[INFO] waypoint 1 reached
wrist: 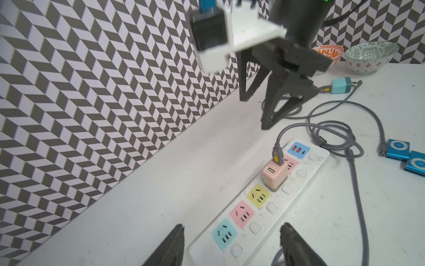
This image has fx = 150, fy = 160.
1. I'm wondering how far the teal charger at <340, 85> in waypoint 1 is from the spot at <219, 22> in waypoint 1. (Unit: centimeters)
approx. 44.0 cm
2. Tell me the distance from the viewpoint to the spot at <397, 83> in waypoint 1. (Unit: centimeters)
approx. 39.6 cm
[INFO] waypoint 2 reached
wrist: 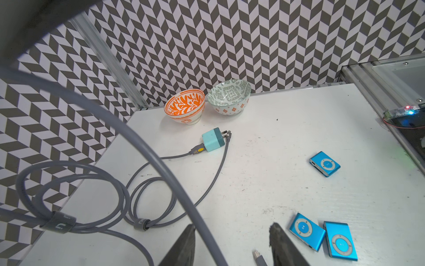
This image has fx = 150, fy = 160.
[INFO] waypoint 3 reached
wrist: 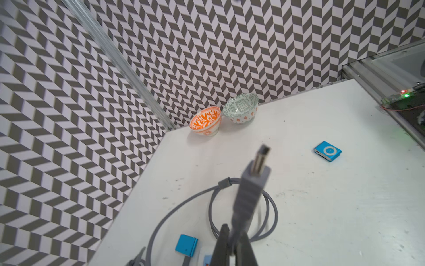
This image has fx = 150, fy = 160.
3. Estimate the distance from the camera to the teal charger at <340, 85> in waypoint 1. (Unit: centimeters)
approx. 42.1 cm
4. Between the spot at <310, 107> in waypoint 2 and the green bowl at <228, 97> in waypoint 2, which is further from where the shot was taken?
the green bowl at <228, 97> in waypoint 2
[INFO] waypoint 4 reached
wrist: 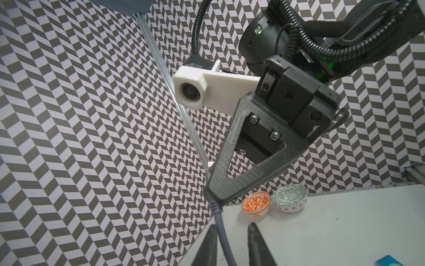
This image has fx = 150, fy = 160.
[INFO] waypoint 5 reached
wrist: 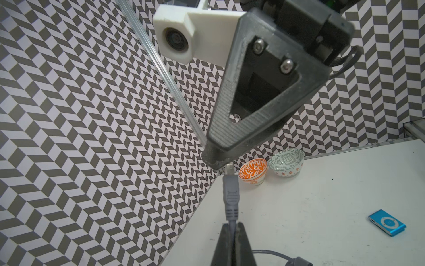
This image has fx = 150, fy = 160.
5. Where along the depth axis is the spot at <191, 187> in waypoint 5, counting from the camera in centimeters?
approx. 62.9 cm
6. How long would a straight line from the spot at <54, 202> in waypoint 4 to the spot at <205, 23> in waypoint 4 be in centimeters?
approx. 66.2 cm
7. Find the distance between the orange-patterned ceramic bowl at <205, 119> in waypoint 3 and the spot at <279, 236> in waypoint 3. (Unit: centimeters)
approx. 38.7 cm
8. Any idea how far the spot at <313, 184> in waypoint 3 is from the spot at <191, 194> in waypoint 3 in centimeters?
approx. 27.1 cm
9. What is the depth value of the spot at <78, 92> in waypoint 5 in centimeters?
approx. 40.7 cm
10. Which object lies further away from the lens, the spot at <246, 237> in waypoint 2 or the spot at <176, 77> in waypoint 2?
the spot at <176, 77> in waypoint 2
